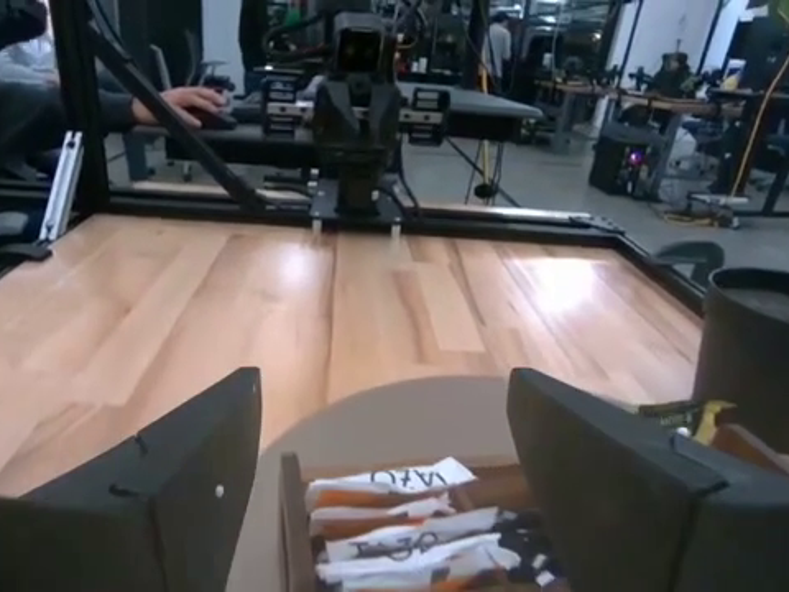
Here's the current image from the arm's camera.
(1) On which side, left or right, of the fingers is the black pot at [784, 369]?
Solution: Right
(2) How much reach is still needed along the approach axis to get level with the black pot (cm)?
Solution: Around 20.2cm
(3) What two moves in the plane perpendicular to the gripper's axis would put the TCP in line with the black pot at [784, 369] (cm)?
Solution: Right 27.1cm, then down 10.3cm
